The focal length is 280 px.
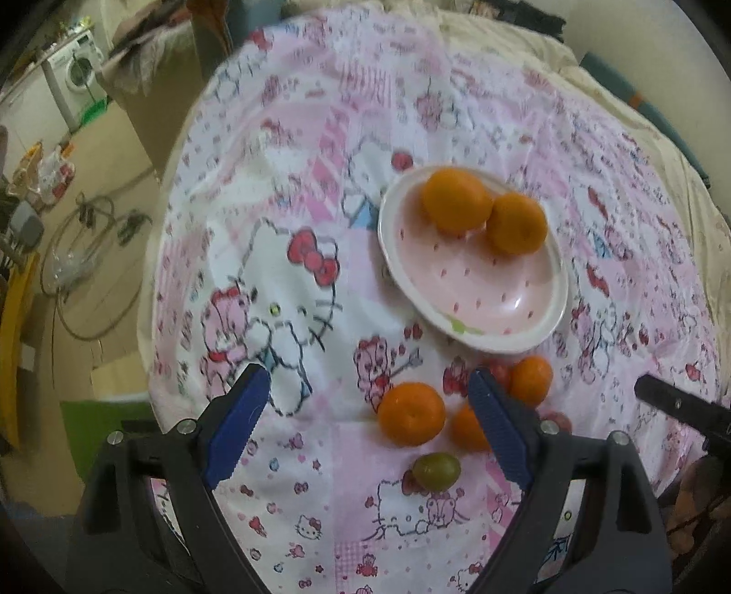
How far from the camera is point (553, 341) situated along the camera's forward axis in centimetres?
22.8

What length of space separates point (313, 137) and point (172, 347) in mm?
236

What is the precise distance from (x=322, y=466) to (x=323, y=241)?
161 mm

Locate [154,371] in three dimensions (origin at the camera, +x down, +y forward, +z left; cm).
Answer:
(7.5, 20.6, 20.4)

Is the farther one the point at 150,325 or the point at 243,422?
the point at 150,325

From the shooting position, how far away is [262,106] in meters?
0.269

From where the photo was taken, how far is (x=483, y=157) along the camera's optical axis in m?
0.294

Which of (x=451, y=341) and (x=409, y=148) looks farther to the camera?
(x=409, y=148)

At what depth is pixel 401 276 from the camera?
20.8cm

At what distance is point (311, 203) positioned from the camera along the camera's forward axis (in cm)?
21.8

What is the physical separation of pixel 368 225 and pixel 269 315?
10.9 cm

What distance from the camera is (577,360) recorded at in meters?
0.216

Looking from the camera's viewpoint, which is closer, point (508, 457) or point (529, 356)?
point (508, 457)

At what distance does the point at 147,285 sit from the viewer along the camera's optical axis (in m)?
0.242

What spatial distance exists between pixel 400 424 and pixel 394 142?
283 millimetres

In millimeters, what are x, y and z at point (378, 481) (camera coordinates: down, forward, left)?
(128, 160, -8)

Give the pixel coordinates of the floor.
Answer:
(122, 179)

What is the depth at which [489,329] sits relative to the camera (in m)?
0.219
